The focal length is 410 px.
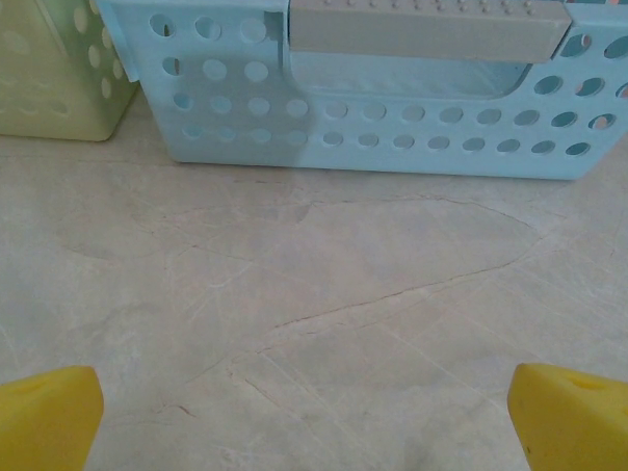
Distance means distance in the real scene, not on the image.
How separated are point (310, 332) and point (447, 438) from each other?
0.181 ft

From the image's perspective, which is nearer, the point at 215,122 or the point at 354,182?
the point at 215,122

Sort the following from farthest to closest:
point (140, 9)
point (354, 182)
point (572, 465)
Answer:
point (354, 182) → point (140, 9) → point (572, 465)

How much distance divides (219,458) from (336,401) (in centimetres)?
4.0

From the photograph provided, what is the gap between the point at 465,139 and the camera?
0.163 meters

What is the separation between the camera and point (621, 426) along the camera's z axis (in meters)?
0.066

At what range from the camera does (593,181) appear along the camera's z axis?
0.637 ft

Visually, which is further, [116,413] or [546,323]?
[546,323]

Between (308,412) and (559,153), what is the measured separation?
14.4cm

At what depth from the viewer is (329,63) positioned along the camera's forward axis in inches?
9.16

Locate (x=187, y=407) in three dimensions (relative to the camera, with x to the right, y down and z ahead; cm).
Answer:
(-4.1, 5.5, 13.0)

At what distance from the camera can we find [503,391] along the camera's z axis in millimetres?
138

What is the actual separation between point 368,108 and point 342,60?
0.099 meters

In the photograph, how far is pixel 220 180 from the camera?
0.185m

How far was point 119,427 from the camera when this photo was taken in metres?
0.125

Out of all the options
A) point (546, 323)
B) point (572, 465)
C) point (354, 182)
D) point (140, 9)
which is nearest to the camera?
point (572, 465)

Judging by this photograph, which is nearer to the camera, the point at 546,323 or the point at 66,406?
the point at 66,406

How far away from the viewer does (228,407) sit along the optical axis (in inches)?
5.15

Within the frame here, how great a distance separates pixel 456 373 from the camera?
14.1 centimetres

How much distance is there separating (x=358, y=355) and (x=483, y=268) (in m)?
0.064

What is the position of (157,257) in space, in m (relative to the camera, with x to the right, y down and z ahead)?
(-0.062, 0.009, 0.160)

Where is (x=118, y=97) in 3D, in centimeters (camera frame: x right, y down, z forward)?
(-9.6, -6.7, 19.4)

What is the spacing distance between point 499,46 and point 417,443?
0.121 m
